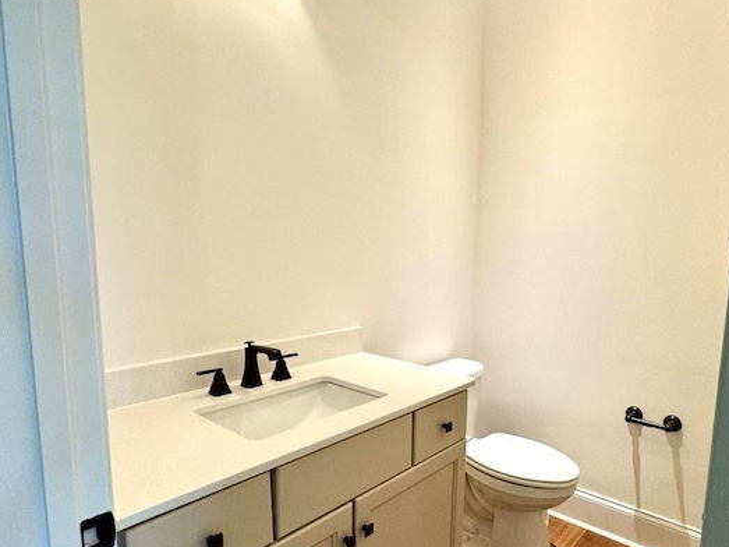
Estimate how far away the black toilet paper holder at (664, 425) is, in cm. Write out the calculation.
Edges: (624, 413), (682, 426)
Real size ≈ 24.7 cm
Size in pixels = √((682 − 624)² + (426 − 413)²) = 59 px
Focal length ≈ 470 px
Depth = focal length × real size / size in pixels = 470 × 24.7 / 59 = 196.8 cm
